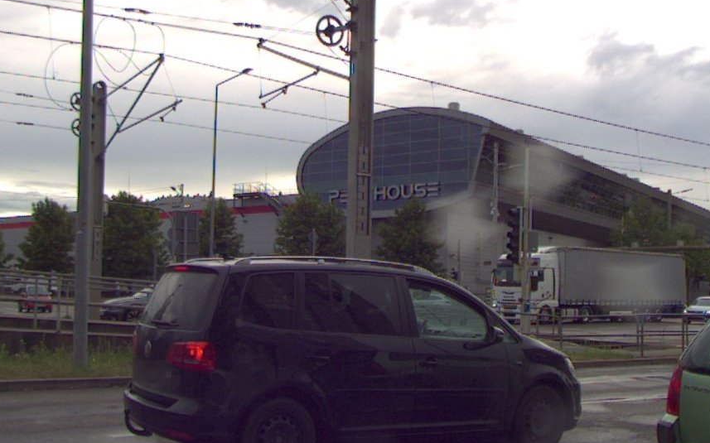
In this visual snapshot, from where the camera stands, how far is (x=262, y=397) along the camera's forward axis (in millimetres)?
5990

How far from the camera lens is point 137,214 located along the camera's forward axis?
7375 centimetres

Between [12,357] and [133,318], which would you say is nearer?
[133,318]

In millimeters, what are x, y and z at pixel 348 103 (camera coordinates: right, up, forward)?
(-159, 2096, 15381)

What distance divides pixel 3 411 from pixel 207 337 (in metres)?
3.65

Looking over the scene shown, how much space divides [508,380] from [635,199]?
234 feet

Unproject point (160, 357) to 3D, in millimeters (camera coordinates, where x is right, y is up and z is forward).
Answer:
(-1346, -897, 5503)

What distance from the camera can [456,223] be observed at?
260 ft

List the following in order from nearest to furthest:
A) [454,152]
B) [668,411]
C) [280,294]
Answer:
[668,411] → [280,294] → [454,152]

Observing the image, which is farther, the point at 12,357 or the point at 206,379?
the point at 12,357

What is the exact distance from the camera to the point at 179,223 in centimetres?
5010

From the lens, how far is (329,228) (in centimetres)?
6893

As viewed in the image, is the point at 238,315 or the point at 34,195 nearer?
the point at 238,315

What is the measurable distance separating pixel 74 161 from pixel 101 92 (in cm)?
1423

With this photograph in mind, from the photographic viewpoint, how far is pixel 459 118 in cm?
7362

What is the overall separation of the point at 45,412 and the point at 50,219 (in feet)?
240

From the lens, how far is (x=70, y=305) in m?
11.5

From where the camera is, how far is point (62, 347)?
41.1 ft

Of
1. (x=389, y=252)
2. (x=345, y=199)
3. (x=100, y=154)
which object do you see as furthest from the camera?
(x=389, y=252)

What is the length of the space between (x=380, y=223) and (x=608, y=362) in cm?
5181

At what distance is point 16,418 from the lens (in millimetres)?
7782

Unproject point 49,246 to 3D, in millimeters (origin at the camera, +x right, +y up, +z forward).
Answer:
(-28827, -2201, 75153)

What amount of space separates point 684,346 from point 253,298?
300 centimetres
